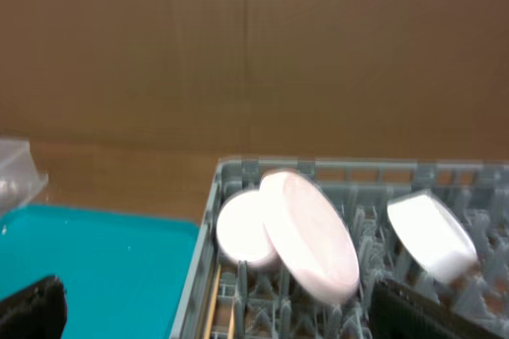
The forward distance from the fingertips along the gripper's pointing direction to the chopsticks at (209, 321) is 221 millimeters.
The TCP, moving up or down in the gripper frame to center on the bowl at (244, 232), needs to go 175 millimeters down.
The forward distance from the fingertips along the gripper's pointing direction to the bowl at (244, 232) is 288 millimeters.
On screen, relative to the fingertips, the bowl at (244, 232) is higher.
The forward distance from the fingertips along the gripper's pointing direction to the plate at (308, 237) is 233 millimeters.
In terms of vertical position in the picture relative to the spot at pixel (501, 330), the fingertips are further up.
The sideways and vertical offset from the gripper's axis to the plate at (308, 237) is 104 millimeters to the right and 144 millimeters down.
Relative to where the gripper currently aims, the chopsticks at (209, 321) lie 11 millimeters to the left and 265 millimeters down.
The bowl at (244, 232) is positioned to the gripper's right.
